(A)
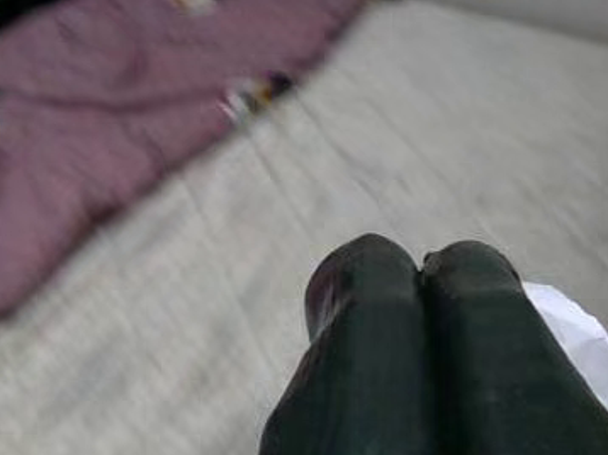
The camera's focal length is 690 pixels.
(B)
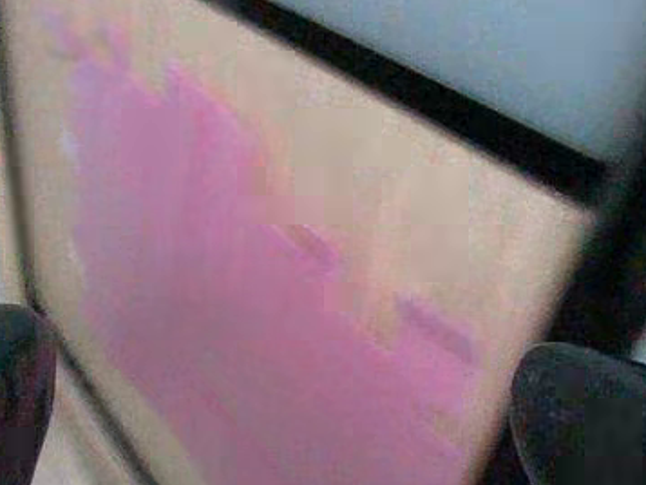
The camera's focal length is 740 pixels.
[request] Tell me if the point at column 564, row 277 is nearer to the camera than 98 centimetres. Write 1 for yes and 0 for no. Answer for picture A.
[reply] 1
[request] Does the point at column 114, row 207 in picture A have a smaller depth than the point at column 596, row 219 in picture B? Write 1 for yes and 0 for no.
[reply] 0
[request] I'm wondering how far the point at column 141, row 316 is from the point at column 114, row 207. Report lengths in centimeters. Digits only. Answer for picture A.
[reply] 15.1
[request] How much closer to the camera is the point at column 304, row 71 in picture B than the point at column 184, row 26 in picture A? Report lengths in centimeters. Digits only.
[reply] 57.4
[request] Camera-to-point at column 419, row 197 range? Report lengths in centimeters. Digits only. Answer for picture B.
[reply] 38.6
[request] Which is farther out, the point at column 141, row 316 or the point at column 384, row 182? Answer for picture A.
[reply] point at column 384, row 182
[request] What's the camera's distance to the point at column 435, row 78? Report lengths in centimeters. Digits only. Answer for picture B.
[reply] 37.8
